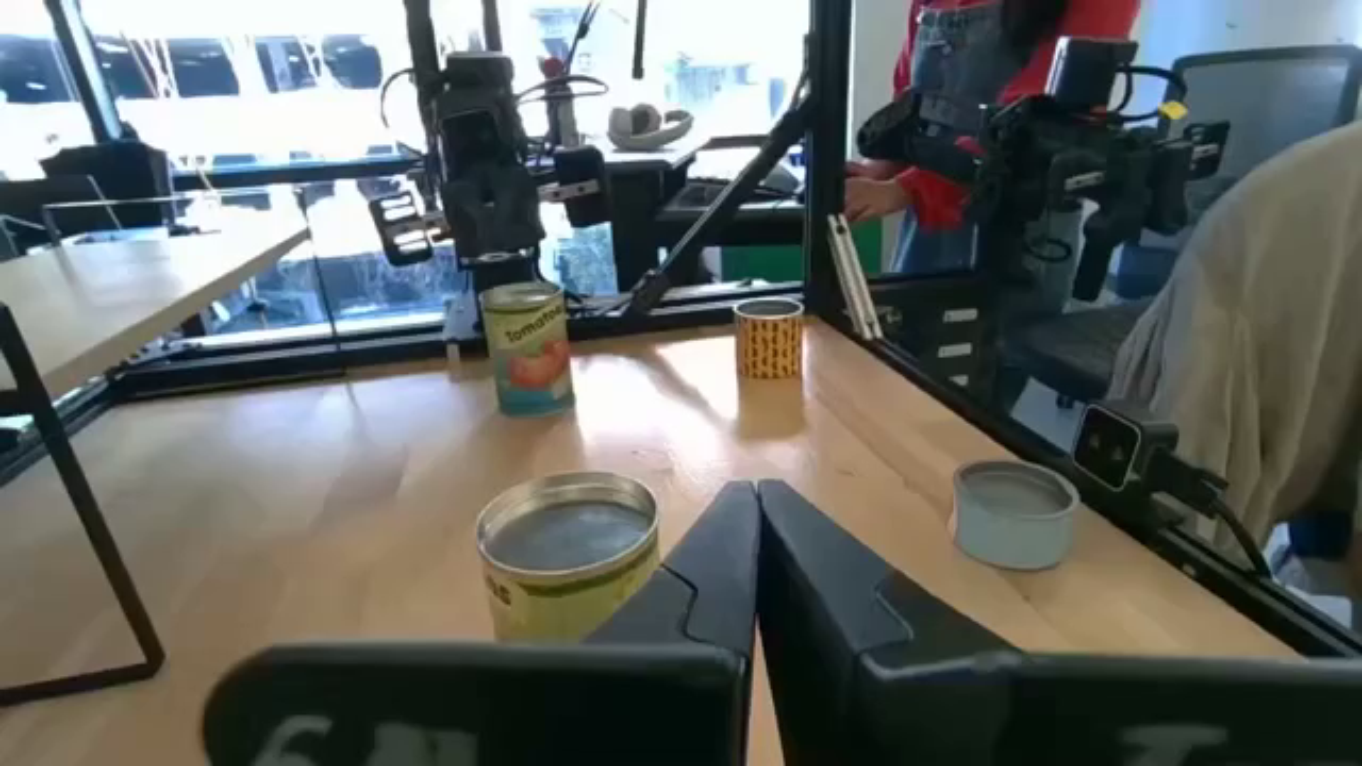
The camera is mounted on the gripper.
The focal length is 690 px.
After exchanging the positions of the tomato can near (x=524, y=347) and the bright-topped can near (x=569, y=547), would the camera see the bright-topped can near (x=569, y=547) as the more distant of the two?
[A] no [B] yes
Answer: B
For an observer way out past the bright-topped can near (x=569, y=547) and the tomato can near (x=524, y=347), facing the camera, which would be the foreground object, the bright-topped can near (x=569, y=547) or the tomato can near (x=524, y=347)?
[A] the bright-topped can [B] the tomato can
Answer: B
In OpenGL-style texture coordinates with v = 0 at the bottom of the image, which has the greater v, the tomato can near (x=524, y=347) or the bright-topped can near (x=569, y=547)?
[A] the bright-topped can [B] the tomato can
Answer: B
